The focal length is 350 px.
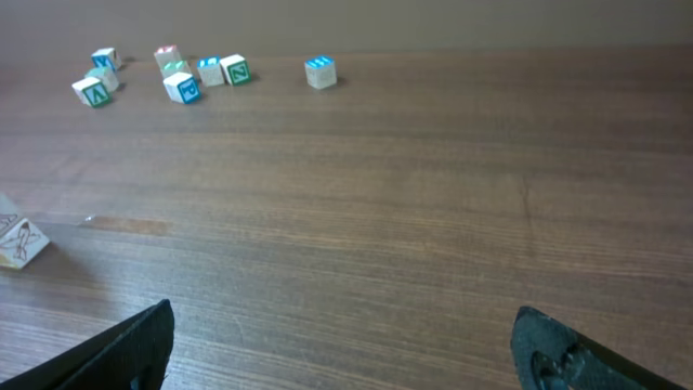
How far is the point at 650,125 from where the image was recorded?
13.20 inches

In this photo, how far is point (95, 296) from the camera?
251 mm

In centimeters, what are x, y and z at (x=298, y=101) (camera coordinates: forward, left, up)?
(44.1, 5.6, 11.6)

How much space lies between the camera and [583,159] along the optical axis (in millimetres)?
308

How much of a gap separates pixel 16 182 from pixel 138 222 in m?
0.183

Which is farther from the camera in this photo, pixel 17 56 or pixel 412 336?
pixel 17 56

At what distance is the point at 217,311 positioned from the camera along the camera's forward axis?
23.2cm

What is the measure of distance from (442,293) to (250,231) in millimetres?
154

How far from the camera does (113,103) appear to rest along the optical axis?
1.621 ft

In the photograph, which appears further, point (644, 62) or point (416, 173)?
point (644, 62)

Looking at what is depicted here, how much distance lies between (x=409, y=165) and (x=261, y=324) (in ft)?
0.617

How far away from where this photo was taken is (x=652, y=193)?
27.1cm

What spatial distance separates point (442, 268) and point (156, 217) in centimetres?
24.3

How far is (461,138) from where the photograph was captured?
1.146ft

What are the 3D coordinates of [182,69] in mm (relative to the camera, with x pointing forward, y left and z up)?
(502, 231, 178)

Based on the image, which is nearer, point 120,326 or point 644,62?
point 120,326

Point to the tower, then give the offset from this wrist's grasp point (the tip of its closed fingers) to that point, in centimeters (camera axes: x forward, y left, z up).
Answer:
(21, 241), offset (17.9, 25.4, -0.2)

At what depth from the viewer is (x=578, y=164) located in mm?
304
